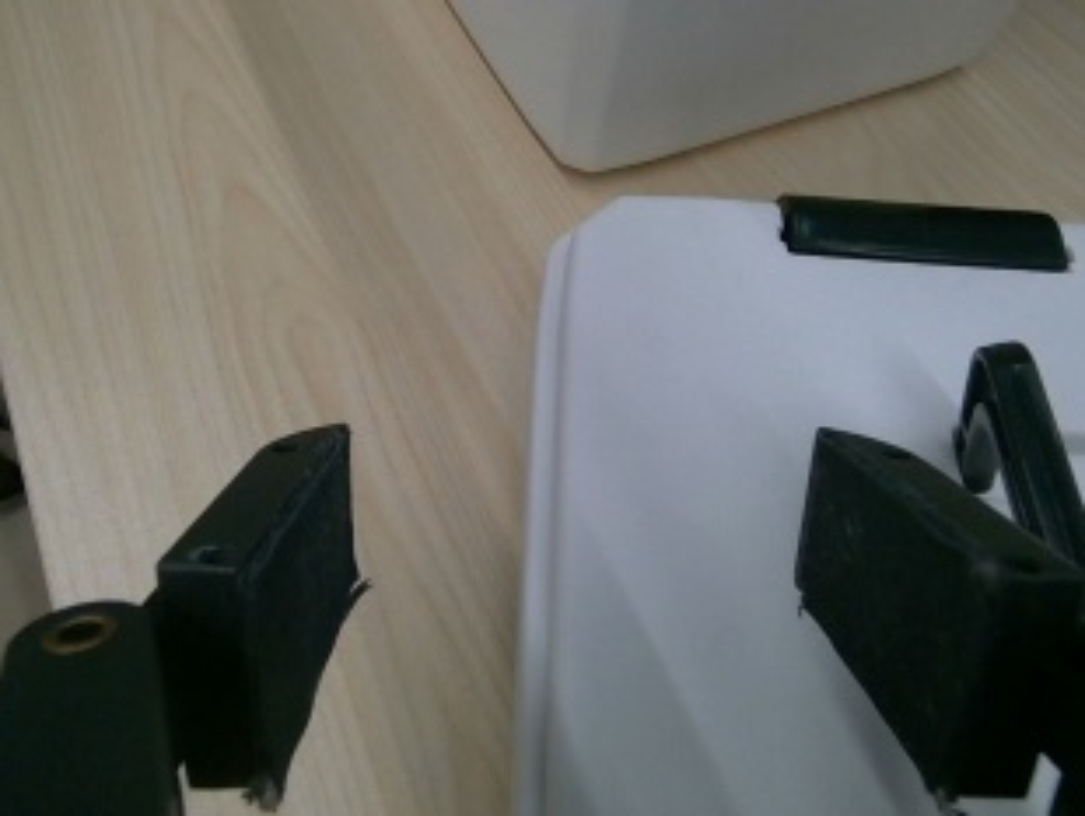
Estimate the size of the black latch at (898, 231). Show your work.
Physical span ≈ 6.8 cm
Endpoints: (780, 223), (1063, 243)
Span in pixels = √((1063 − 780)² + (243 − 223)²) = 284 px
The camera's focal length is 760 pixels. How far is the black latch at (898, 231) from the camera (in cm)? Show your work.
Distance from the camera = focal length × physical span ÷ span in pixels = 760 × 6.8 ÷ 284 = 18.2 cm
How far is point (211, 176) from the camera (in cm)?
21.7
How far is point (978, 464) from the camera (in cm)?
14.1
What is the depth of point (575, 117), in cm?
20.2
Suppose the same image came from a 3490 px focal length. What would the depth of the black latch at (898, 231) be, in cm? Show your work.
Distance from the camera = focal length × physical span ÷ span in pixels = 3490 × 6.8 ÷ 284 = 83.6 cm
